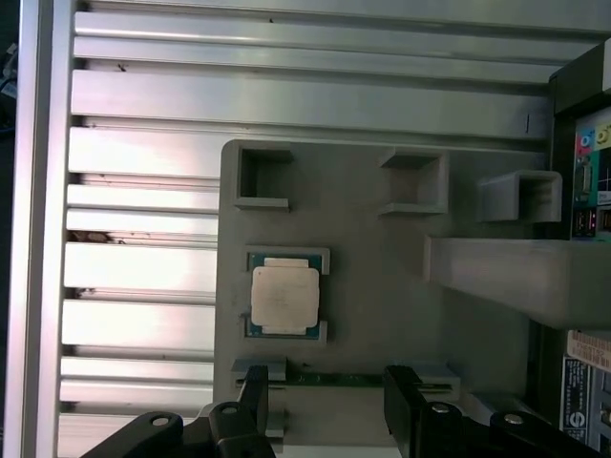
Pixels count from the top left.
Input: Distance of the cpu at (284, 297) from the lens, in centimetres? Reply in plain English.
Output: In this image, the depth of the cpu at (284, 297) is roughly 24.2 centimetres.
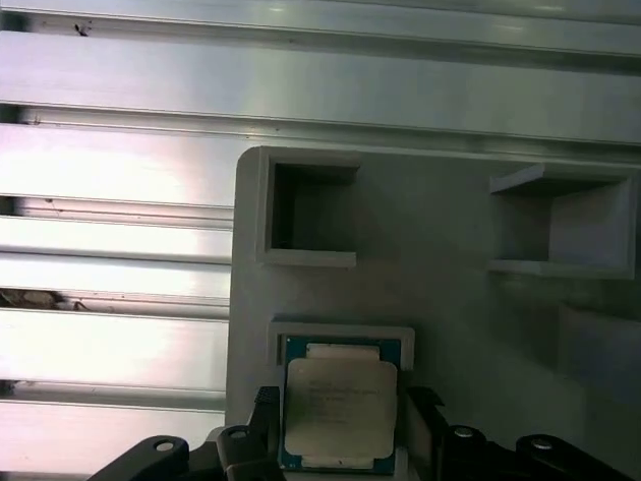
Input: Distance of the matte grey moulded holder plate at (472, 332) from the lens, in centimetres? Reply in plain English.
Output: In this image, the depth of the matte grey moulded holder plate at (472, 332) is roughly 17.1 centimetres.
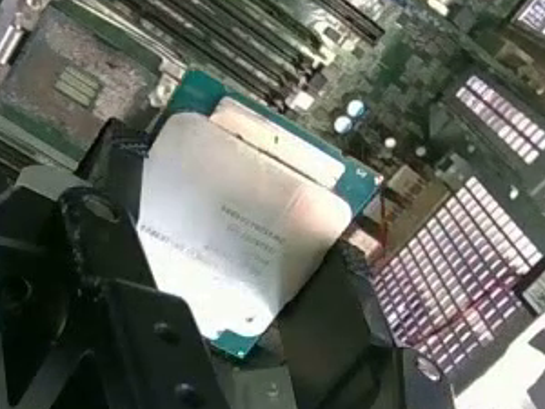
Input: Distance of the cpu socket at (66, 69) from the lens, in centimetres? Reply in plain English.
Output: In this image, the depth of the cpu socket at (66, 69) is roughly 32.8 centimetres.
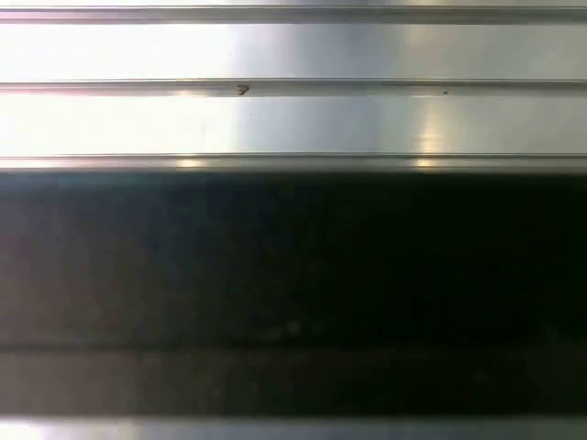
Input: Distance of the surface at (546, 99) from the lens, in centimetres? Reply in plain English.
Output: In this image, the depth of the surface at (546, 99) is roughly 19.7 centimetres.
